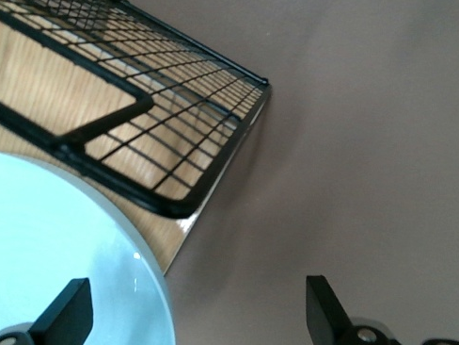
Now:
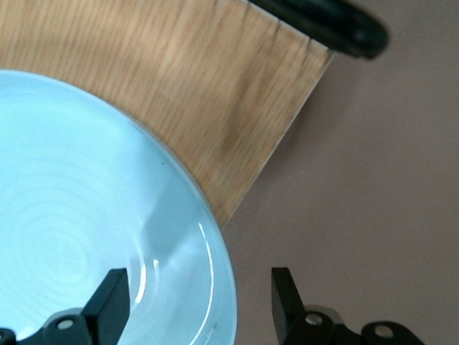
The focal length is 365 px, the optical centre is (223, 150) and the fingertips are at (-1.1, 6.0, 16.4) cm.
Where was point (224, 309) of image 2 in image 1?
[168, 338]
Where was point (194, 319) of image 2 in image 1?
out of view
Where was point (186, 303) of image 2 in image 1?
[139, 332]
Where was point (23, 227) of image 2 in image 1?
out of view
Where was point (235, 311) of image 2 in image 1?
[174, 339]
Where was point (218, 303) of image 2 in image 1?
[163, 333]
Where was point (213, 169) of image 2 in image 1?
[154, 223]
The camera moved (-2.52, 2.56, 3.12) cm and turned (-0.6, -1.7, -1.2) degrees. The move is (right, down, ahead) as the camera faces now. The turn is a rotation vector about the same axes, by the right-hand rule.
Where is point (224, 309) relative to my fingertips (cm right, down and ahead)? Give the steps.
In image 1: (168, 338)
Lens distortion: small
Corrected for the turn = (168, 338) rotated by (0.6, 1.7, 1.2) degrees = (175, 331)
Shift in x = 175 − 224 = -49 px
Pixels from centre = 175 − 223 = -48 px
Depth = (focal length × move right − pixels from centre × move ahead) ÷ shift = (365 × (-2.52) − (-48) × 3.12) ÷ (-49) = (-919.8 − (-149.76)) ÷ (-49) = -770.04 ÷ (-49) = 15.7 cm
Right of the camera = (x − centre x) × depth ÷ focal length = (224 − 223) × 15.7 ÷ 365 = 0.0 cm
Down from the camera = (y − centre y) × depth ÷ focal length = (309 − 150) × 15.7 ÷ 365 = 6.8 cm
From the fingertips = (right, down, depth) − fingertips = (0.0, 6.8, 15.7) − (-1.1, 6.0, 16.4) = (1.1, 0.8, -0.7) cm
If I closed now, would that point be between the fingertips? yes
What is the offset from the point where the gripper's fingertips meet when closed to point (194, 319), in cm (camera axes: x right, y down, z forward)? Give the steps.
In image 1: out of view, so can't triangulate
Estimated depth ≈ 16.4 cm
Right of the camera = (x − centre x) × depth ÷ focal length = (194 − 223) × 16.4 ÷ 365 = -1.3 cm
Down from the camera = (y − centre y) × depth ÷ focal length = (319 − 150) × 16.4 ÷ 365 = 7.6 cm
From the fingertips = (right, down, depth) − fingertips = (-1.3, 7.6, 16.4) − (-1.1, 6.0, 16.4) = (-0.2, 1.6, 0.0) cm
If I closed now, would that point be between the fingertips? maybe
